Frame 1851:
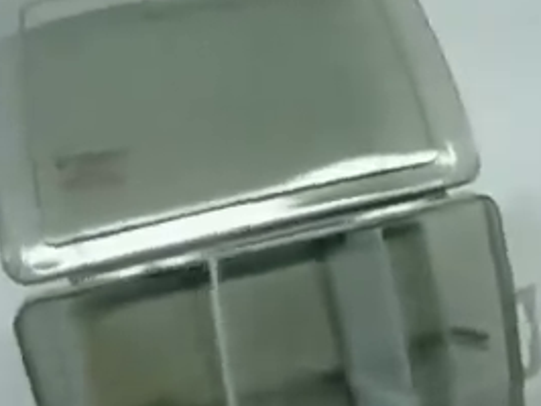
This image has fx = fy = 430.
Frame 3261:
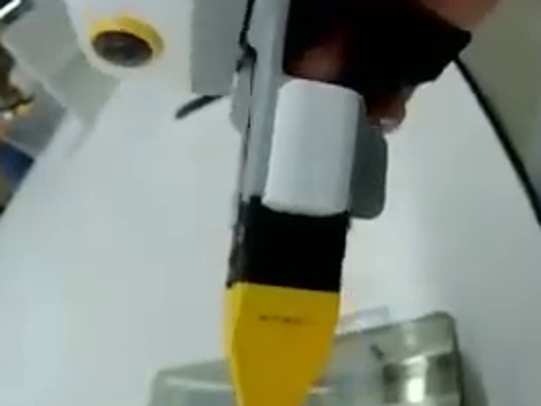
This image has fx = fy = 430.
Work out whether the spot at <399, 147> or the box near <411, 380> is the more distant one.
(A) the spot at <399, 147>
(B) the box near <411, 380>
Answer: (A)
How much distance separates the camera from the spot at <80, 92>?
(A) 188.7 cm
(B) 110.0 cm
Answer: (B)
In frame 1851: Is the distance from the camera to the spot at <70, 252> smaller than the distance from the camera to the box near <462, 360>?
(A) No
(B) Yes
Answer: (B)
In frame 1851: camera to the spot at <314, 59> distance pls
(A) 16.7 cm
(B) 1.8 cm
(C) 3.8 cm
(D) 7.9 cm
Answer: (A)
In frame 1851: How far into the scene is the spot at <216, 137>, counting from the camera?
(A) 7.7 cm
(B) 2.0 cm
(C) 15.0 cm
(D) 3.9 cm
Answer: (C)
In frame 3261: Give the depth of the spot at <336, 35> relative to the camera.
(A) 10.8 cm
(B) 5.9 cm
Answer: (A)
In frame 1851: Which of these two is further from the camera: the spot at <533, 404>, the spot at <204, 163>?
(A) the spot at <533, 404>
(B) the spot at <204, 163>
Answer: (A)
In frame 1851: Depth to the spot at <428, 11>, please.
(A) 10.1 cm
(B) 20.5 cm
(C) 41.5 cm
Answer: (B)
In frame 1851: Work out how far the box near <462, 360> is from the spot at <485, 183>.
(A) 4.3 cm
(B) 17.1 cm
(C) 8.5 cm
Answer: (C)
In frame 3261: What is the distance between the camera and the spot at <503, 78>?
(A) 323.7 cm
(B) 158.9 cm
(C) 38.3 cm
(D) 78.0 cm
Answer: (B)
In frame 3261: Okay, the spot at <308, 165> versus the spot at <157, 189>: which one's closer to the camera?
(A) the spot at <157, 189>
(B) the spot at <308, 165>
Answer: (B)
